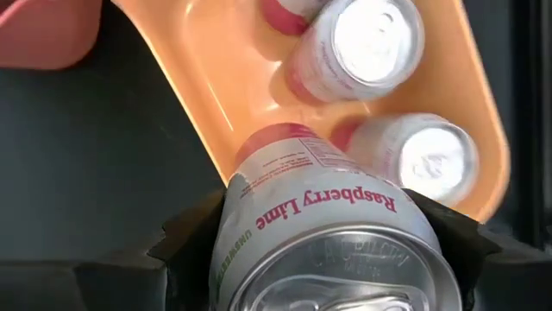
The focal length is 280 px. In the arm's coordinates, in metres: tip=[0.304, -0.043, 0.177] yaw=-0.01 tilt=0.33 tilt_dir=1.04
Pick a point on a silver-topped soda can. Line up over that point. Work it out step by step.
Silver-topped soda can: at (326, 245)
Going straight down, the gripper lands at: (305, 204)
Offset right in the picture ~ -0.009 m (as if seen from straight overhead; perspective puts the point's pixel right of the landing spot)
Offset up in the picture ~ 0.003 m
Picture right, in the arm's axes = (cos(yaw), sin(yaw)) = (cos(-0.01), sin(-0.01)) = (1.000, -0.010)
Picture up, in the arm's axes = (-sin(yaw), cos(yaw)) = (0.010, 1.000)
Move = offset right * picture right + offset up * picture up = -0.009 * (1.000, -0.010) + 0.003 * (0.010, 1.000) = (-0.009, 0.003) m
New position = tip + move = (0.304, -0.043) + (-0.009, 0.003) = (0.295, -0.040) m
Length of the move = sqrt((-0.009)**2 + 0.003**2) = 0.009 m
Lined up to begin with (within 0.02 m)? 0.009 < 0.02, so yes
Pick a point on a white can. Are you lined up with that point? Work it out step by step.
White can: at (290, 14)
Going straight down, the gripper lands at: (305, 204)
Offset right in the picture ~ 0.015 m (as if seen from straight overhead; perspective puts the point's pixel left of the landing spot)
Offset up in the picture ~ 0.115 m
Picture right, in the arm's axes = (cos(yaw), sin(yaw)) = (cos(-0.01), sin(-0.01)) = (1.000, -0.010)
Picture up, in the arm's axes = (-sin(yaw), cos(yaw)) = (0.010, 1.000)
Move = offset right * picture right + offset up * picture up = 0.015 * (1.000, -0.010) + 0.115 * (0.010, 1.000) = (0.016, 0.115) m
New position = tip + move = (0.304, -0.043) + (0.016, 0.115) = (0.320, 0.072) m
Length of the move = sqrt(0.016**2 + 0.115**2) = 0.116 m
Lined up (within 0.02 m)? 0.116 >= 0.02, so no
